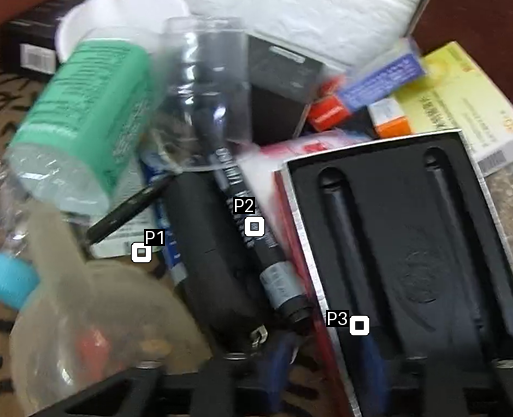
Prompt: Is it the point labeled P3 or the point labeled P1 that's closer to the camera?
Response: The point labeled P3

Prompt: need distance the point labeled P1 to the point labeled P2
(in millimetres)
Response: 63 millimeters

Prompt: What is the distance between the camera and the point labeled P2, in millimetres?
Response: 195 millimeters

